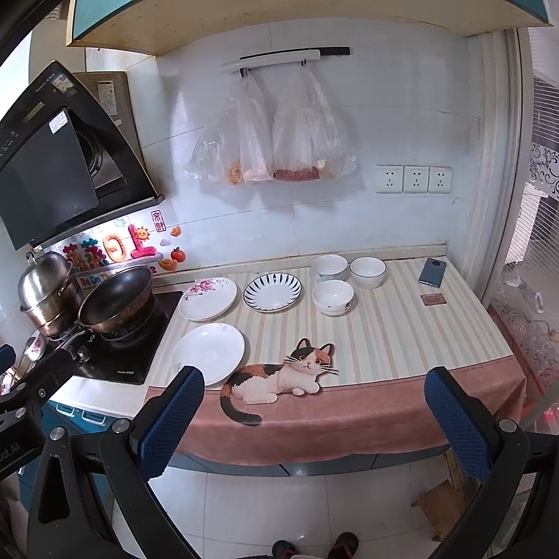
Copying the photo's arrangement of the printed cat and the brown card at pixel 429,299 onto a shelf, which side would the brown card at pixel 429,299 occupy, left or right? Right.
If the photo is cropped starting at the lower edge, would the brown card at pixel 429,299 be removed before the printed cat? No.
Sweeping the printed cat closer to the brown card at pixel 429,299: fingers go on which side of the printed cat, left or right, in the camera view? Left.
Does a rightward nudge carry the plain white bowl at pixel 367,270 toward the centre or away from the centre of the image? Away from the centre.
